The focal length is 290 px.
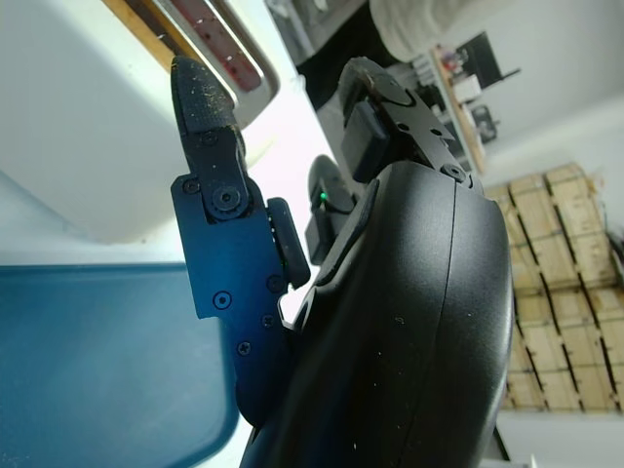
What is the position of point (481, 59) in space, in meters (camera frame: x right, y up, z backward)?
(1.874, 1.796, -3.079)

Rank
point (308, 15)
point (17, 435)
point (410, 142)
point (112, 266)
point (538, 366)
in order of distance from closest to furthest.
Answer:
point (410, 142)
point (17, 435)
point (112, 266)
point (308, 15)
point (538, 366)

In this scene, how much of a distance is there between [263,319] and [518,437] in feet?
13.592

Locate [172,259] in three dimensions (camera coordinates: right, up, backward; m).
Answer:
(-0.123, -0.028, -0.274)

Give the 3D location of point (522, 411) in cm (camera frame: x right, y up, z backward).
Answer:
(218.0, -181.8, -288.2)

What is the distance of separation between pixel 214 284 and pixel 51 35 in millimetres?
134

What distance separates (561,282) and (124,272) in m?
3.499

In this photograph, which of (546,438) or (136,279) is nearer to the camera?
(136,279)

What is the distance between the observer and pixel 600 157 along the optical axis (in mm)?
2557

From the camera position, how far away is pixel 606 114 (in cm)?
255.8

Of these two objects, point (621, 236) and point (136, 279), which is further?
point (621, 236)

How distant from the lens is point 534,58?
284.8cm

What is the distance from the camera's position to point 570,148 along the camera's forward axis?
2.691m

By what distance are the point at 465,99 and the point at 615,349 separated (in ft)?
8.846

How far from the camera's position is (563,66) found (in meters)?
2.742

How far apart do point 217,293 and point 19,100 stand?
16.5 centimetres

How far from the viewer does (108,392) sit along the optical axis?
0.682ft

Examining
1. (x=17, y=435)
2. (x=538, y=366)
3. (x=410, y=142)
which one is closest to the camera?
(x=410, y=142)

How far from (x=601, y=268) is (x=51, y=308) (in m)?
3.603

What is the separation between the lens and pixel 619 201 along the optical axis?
2468 mm

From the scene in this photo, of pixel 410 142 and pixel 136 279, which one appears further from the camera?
pixel 136 279

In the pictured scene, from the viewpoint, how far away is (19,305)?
184mm

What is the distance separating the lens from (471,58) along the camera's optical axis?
311.5 cm
